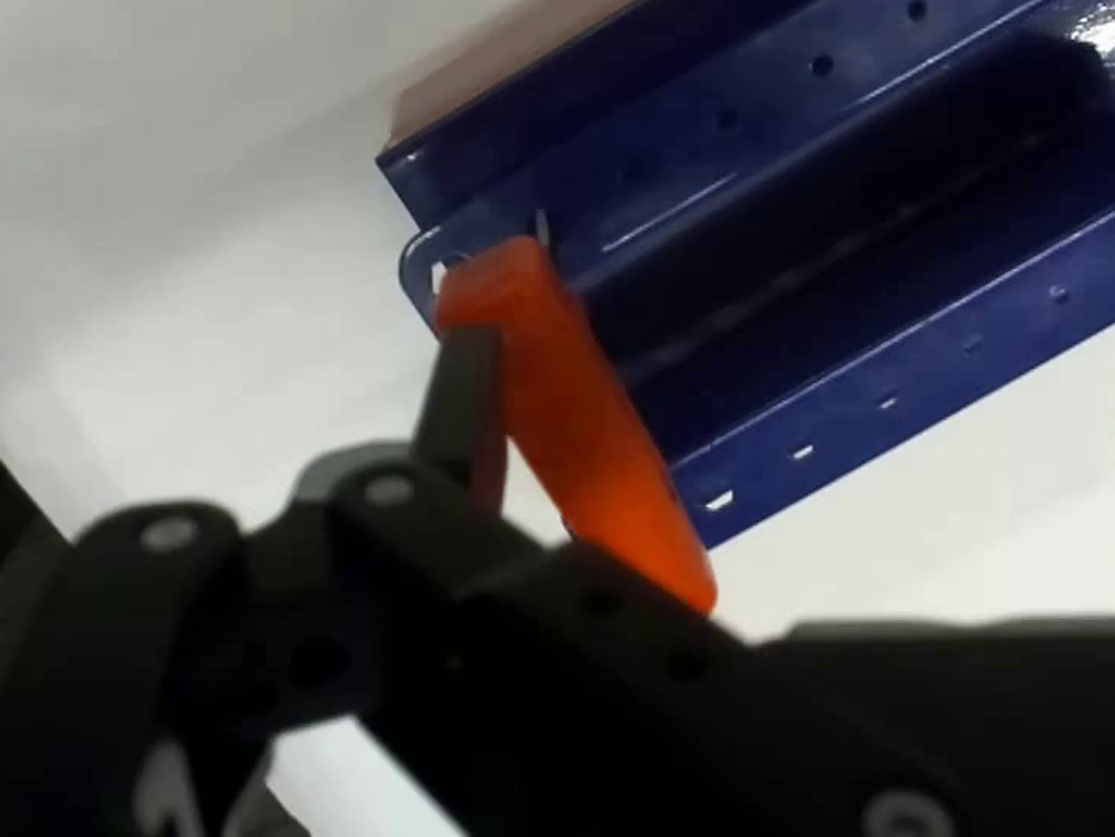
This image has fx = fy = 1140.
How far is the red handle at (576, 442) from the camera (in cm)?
17.2
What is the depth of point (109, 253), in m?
0.30
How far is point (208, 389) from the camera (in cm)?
31.7
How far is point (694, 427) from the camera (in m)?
0.28
